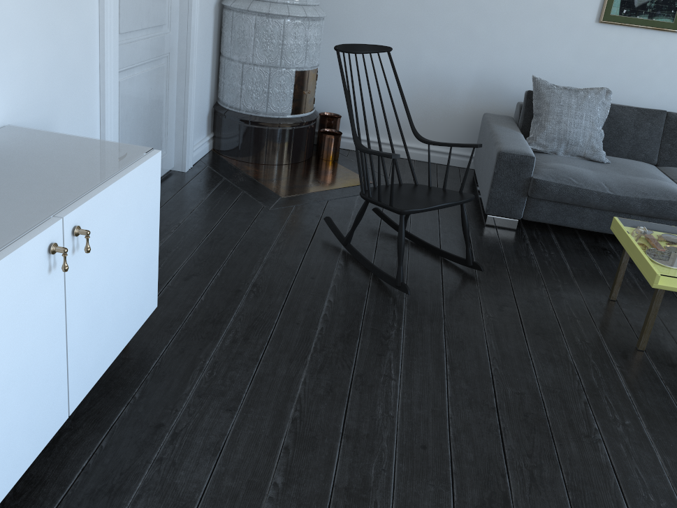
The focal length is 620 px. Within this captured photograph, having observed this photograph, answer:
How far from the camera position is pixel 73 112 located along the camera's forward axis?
2.51 meters

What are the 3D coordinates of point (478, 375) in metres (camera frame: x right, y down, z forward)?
(0.53, 0.46, 2.40)

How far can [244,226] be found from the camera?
3.33 m

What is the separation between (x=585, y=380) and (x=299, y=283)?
1255 mm

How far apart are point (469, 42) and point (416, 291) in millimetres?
2312

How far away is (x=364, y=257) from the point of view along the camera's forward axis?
3.08 metres

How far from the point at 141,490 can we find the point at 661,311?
2487 mm

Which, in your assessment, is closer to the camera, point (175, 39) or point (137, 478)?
point (137, 478)

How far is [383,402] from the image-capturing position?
2199mm

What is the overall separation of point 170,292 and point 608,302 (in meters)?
2.08

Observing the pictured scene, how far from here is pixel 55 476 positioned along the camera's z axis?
177cm

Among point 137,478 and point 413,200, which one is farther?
point 413,200

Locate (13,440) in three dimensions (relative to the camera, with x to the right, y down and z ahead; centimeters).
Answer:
(-77, 44, 153)

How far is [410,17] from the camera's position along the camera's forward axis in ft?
14.2

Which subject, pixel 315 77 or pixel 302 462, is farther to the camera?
pixel 315 77

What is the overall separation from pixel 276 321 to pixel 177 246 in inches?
30.4

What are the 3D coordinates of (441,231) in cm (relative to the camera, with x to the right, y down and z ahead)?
(60, -13, 359)

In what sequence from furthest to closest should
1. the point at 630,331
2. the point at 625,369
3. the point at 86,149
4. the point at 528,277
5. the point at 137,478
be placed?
the point at 86,149
the point at 528,277
the point at 630,331
the point at 625,369
the point at 137,478

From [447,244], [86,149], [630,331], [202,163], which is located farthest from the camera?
[86,149]

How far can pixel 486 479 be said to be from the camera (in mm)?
1948

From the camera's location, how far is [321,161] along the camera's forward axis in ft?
14.7

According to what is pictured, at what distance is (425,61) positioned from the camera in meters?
4.45

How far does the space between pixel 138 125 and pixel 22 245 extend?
2.05 metres
